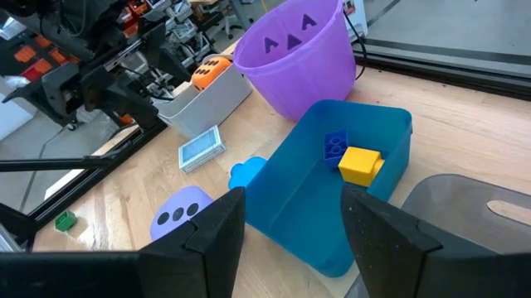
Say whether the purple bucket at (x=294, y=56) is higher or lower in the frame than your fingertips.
higher
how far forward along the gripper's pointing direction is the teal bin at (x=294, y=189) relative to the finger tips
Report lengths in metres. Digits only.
0.214
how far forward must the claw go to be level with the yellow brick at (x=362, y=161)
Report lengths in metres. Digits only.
0.181
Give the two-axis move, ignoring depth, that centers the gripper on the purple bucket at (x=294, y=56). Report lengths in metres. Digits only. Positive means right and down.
(0.022, -0.049)
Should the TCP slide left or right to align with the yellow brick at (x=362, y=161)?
right
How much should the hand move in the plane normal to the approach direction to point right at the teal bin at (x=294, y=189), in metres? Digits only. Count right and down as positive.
(0.025, 0.115)
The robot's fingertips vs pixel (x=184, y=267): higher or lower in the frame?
higher
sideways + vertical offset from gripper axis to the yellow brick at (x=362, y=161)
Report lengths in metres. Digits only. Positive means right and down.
(0.096, 0.062)
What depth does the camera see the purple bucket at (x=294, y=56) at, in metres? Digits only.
0.327
